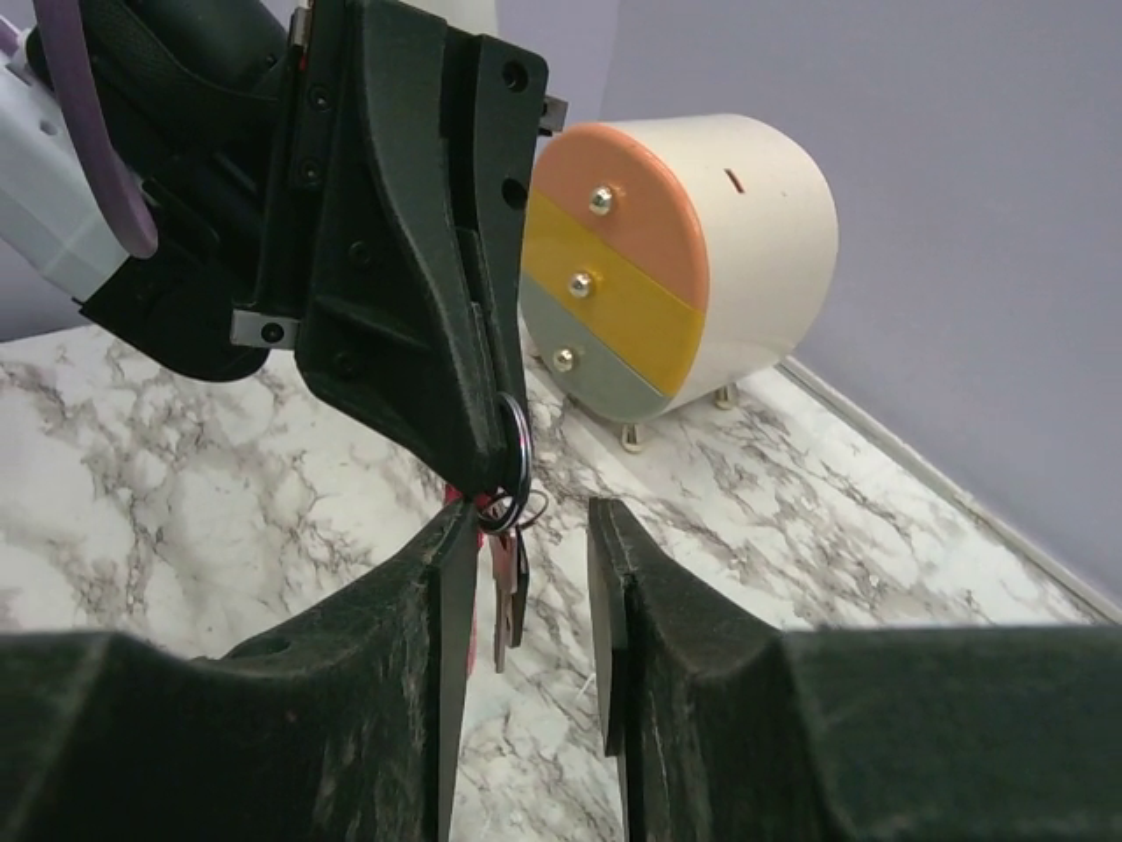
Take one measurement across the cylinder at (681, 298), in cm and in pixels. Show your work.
Physical span ≈ 21.9 cm
Opposite edges: (669, 120), (688, 400)
Span in the image = sqrt((688 - 669)^2 + (400 - 120)^2) = 281 px
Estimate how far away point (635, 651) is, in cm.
7.1
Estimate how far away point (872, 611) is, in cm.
53.8
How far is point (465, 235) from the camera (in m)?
0.168
